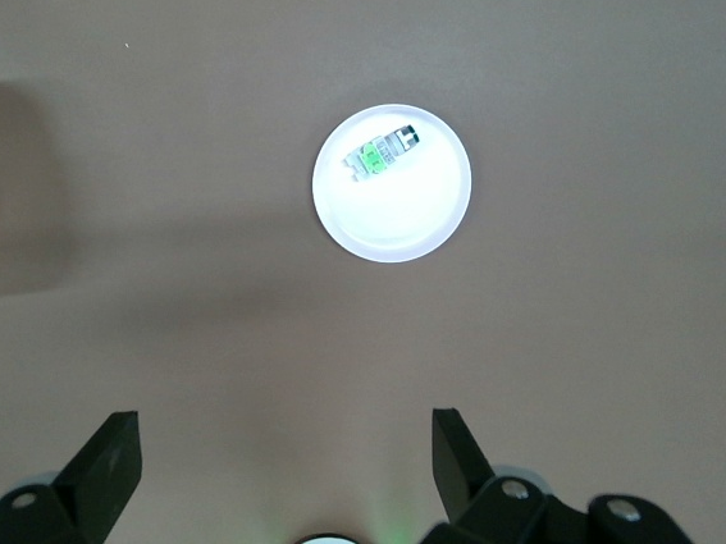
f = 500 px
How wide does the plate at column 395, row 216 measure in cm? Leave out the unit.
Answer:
18.3
